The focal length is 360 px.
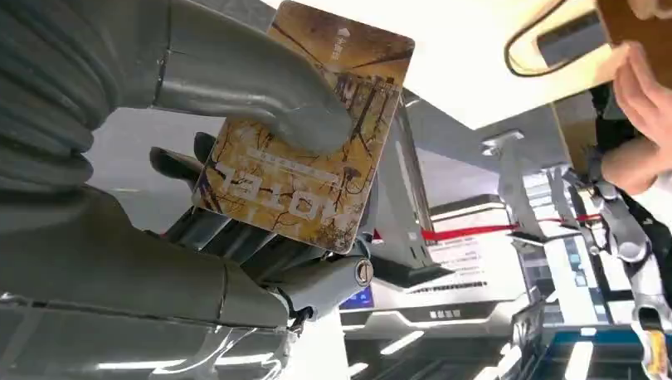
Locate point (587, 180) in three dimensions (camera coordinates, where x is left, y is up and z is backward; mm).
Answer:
(-1150, 43, -1614)

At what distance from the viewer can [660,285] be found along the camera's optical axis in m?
1.414

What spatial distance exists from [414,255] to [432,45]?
43.40 inches

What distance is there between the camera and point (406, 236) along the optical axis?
1.351 meters

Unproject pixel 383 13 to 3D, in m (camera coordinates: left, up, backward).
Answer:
(-0.034, 0.125, -0.253)

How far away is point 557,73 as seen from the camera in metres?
0.429

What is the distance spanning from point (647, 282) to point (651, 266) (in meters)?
0.067

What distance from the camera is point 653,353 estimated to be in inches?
60.13

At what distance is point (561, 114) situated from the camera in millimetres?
2329

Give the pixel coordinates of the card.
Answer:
(302,175)

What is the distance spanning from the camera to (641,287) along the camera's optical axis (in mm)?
1427

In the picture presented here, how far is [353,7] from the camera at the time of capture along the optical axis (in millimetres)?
242

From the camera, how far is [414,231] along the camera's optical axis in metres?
1.417

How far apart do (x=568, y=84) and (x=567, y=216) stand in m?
5.436
